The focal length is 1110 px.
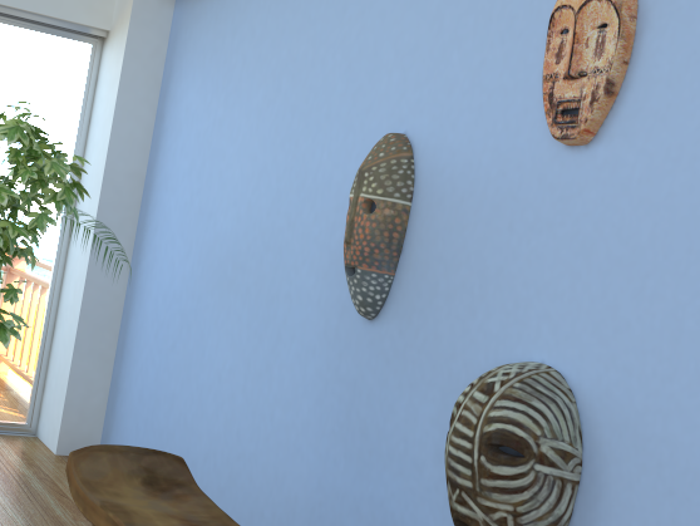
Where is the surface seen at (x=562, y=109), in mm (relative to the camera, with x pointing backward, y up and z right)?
(-2508, 345, 478)

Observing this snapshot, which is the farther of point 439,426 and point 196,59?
point 196,59

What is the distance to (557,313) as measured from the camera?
248 centimetres

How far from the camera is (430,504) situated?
9.20ft

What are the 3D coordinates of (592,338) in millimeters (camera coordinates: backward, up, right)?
(-2375, -158, 511)

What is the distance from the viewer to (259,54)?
164 inches

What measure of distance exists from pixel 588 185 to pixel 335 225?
3.77 ft

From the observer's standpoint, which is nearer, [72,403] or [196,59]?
[196,59]

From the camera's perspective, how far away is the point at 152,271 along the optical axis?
4.88 m

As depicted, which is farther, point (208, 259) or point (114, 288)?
point (114, 288)

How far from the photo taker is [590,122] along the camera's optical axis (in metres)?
2.43

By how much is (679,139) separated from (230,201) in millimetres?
2274

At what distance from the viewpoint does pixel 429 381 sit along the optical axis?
9.45 feet

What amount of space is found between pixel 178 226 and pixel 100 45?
1.28 meters

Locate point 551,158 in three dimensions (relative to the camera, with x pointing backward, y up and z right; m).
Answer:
(-2.57, 0.24, 0.46)

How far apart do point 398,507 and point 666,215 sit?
113 centimetres

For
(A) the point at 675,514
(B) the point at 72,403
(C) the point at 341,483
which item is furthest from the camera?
(B) the point at 72,403

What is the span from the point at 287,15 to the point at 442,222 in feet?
4.60

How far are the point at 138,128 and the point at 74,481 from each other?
263 cm

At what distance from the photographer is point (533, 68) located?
2.68 meters

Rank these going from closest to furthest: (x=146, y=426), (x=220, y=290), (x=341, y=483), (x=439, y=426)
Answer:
(x=439, y=426) < (x=341, y=483) < (x=220, y=290) < (x=146, y=426)

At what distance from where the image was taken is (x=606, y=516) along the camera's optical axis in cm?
227

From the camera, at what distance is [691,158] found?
220 cm
